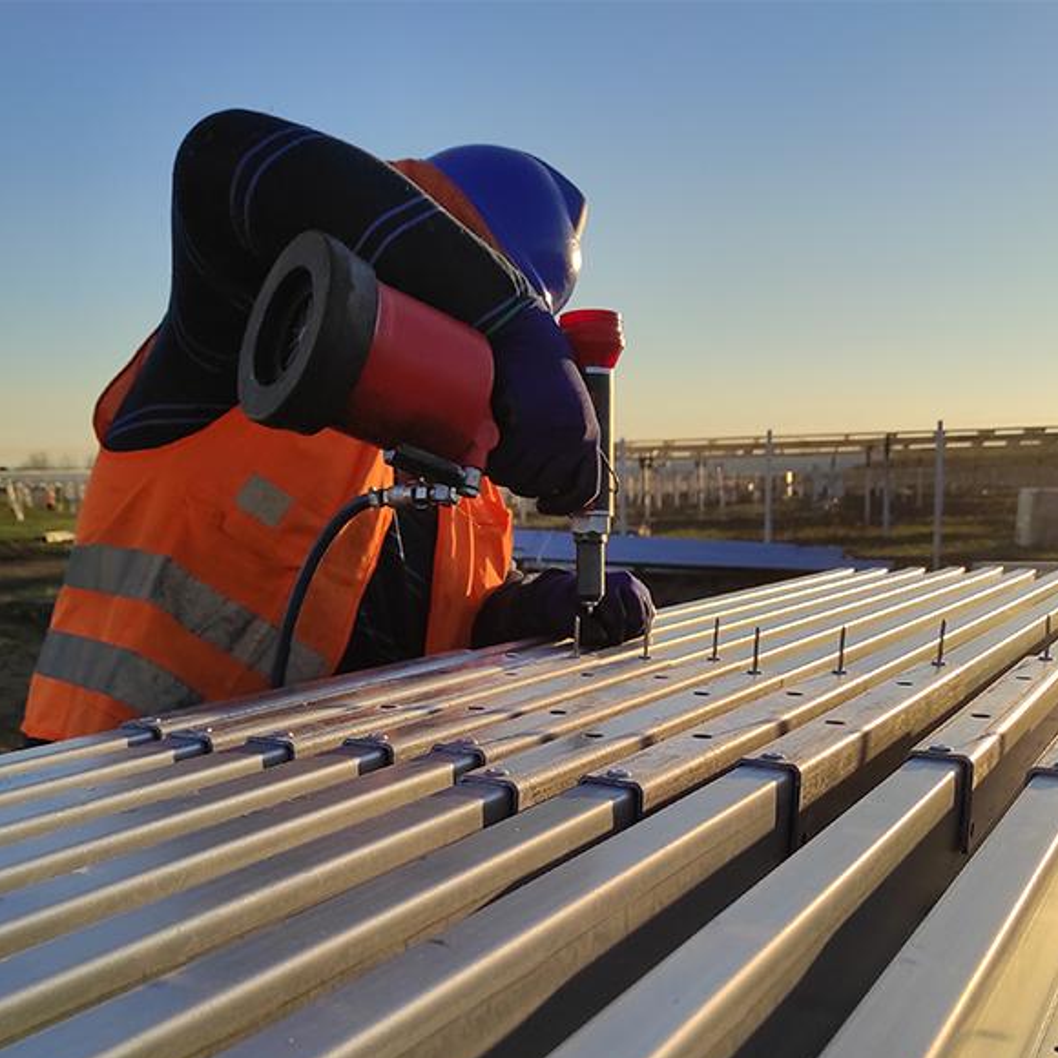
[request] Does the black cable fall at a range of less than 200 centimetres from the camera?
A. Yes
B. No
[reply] A.
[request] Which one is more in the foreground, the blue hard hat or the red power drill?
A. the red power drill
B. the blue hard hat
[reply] A.
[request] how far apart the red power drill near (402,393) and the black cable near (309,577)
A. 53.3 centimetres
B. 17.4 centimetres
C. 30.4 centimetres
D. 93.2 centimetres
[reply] C.
